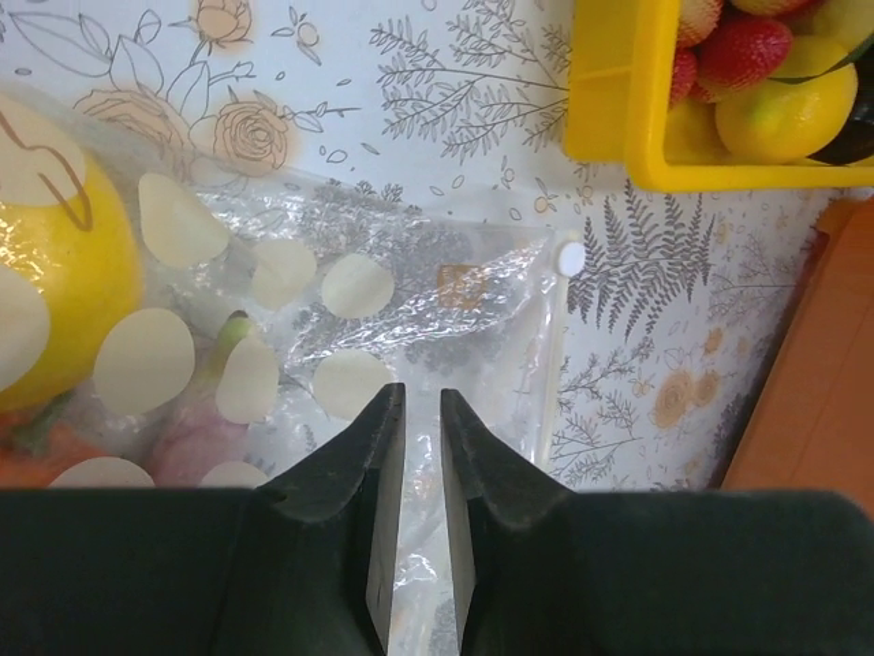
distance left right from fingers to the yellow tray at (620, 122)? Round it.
The arm's lateral step to align the jaws with the yellow tray is 3 inches to the right.
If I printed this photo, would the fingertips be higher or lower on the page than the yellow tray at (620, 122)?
In the photo, the fingertips appear lower than the yellow tray at (620, 122).
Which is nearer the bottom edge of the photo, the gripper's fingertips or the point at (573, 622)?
The point at (573, 622) is nearer the bottom of the photo than the gripper's fingertips.
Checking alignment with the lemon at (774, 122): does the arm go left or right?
In this image, the lemon at (774, 122) sits on the gripper's right.
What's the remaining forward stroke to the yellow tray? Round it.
Depth-wise, along the approach, the yellow tray lies in front of the fingers by 5 inches.
